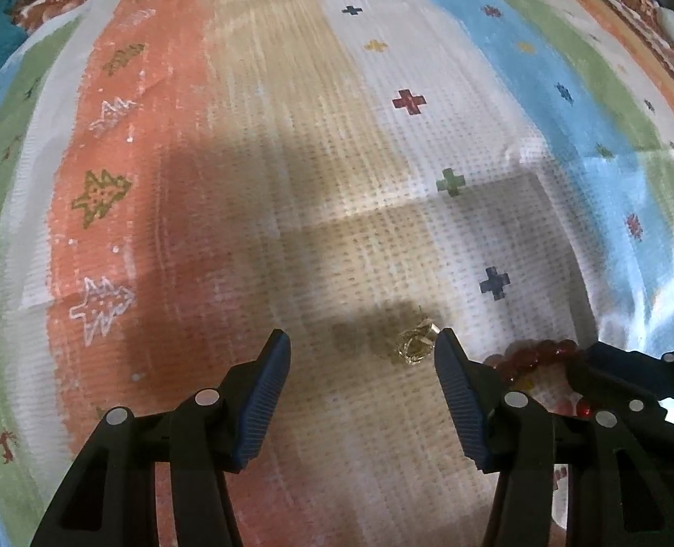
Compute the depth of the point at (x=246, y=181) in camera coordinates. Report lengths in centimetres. 15.2 centimetres
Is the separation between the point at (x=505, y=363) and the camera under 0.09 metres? no
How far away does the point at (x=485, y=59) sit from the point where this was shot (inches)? 7.1 inches
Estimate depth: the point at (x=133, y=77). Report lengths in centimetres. 17.0 centimetres
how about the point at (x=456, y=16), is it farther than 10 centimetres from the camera yes
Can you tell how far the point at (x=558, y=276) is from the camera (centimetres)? 14.0 centimetres
